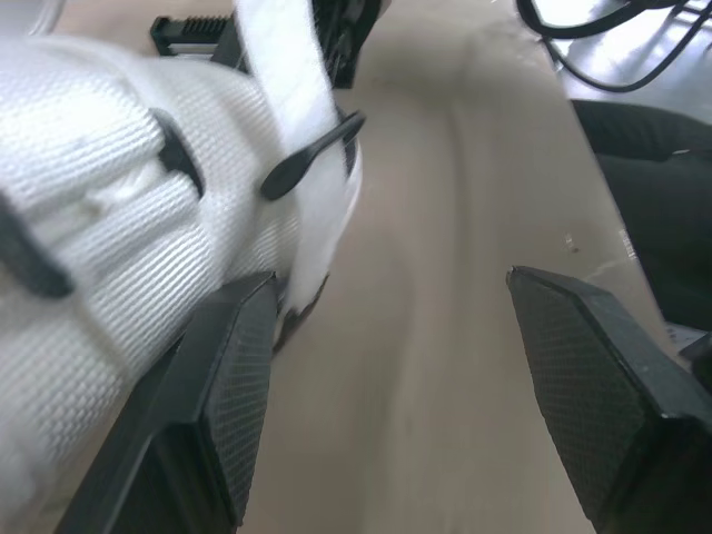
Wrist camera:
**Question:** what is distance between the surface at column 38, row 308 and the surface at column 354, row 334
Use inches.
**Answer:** 4

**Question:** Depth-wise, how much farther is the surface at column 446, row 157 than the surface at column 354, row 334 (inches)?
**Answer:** 3

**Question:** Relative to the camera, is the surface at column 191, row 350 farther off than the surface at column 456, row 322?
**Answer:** No

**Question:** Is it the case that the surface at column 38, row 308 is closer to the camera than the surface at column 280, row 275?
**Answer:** Yes

